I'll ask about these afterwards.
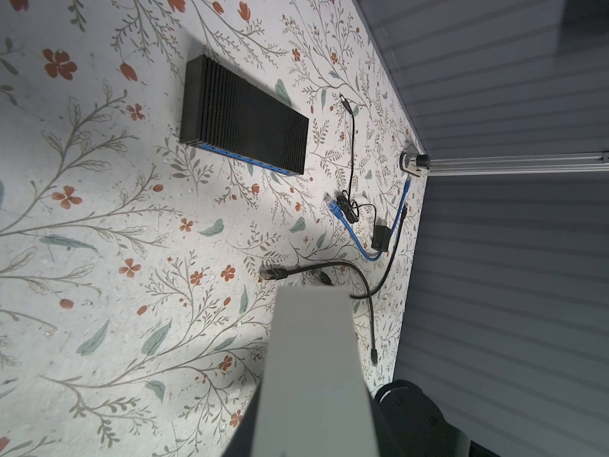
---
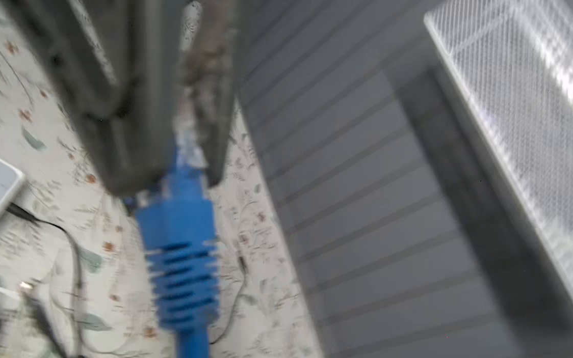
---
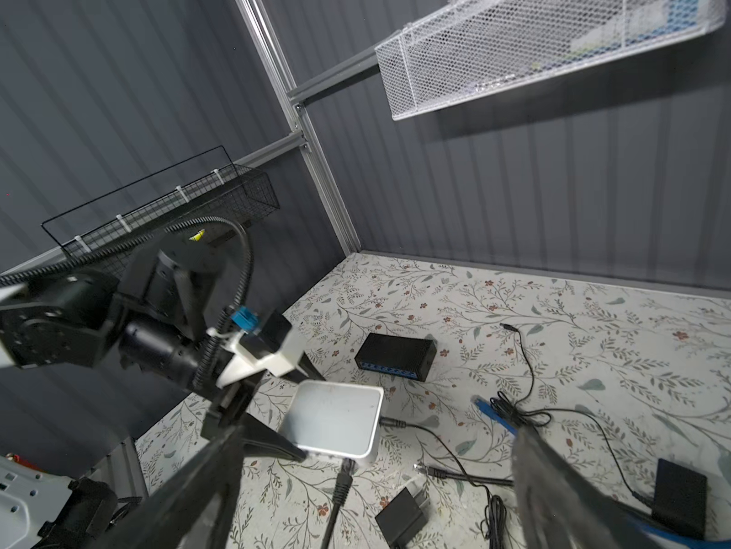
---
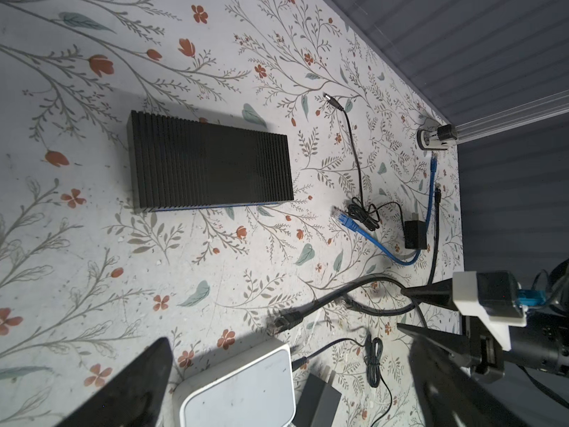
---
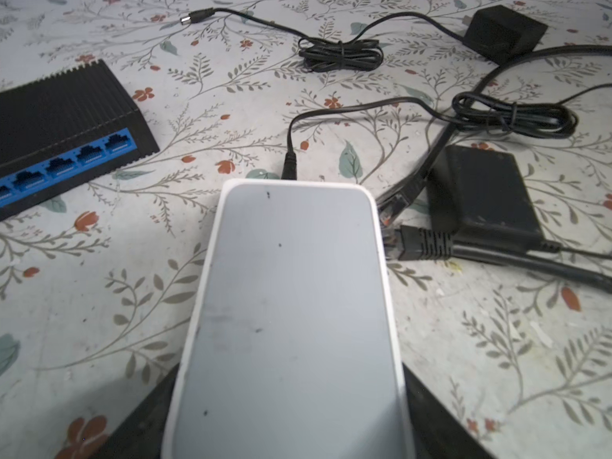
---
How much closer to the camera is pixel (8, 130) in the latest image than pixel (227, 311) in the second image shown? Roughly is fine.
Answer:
13 in
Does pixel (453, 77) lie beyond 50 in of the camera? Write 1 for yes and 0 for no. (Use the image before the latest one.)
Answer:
0
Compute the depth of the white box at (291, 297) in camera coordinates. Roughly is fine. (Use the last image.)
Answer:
4 in
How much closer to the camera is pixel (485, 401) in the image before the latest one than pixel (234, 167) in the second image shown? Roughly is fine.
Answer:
22 in
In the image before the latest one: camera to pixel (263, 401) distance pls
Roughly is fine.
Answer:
9 in
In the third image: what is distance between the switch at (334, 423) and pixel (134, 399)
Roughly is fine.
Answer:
25 in
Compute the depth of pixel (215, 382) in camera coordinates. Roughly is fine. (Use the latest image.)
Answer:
3 in
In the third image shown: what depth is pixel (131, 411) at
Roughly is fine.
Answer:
28 in
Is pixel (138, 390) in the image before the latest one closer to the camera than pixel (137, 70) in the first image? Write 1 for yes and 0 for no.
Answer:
1
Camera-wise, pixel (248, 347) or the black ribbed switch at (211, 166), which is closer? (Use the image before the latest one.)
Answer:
The black ribbed switch at (211, 166)
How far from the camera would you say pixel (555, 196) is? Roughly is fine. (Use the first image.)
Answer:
27 in
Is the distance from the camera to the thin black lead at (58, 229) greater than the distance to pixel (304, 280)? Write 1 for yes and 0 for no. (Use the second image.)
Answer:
0
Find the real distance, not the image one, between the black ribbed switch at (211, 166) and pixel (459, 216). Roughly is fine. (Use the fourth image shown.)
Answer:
27 in
